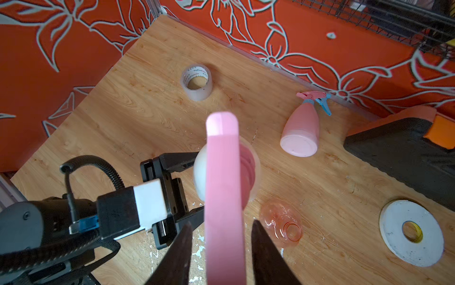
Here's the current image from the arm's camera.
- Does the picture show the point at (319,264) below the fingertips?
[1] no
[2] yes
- 2
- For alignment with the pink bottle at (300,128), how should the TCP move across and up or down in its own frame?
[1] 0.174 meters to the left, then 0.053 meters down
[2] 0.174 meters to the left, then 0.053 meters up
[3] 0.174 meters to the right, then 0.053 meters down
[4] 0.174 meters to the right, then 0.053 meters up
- 3
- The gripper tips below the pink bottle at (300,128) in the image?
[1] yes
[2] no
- 1
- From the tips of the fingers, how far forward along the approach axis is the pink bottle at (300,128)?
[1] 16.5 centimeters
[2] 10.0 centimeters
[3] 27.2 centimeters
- 3
